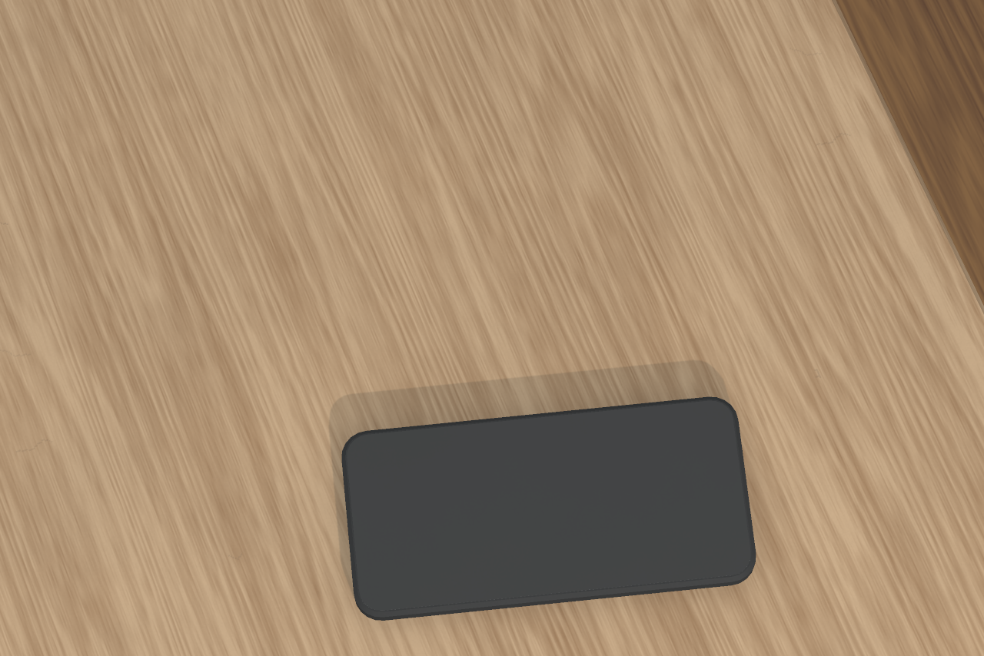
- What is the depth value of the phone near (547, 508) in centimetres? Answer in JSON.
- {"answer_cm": 115.5}
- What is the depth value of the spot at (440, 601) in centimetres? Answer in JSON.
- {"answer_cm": 114.4}
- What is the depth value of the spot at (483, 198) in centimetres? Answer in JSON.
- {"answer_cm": 120.3}
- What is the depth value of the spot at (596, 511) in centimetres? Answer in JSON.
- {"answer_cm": 115.5}
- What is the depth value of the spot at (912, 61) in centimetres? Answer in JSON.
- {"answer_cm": 214.3}
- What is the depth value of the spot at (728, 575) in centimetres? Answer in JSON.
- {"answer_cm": 114.7}
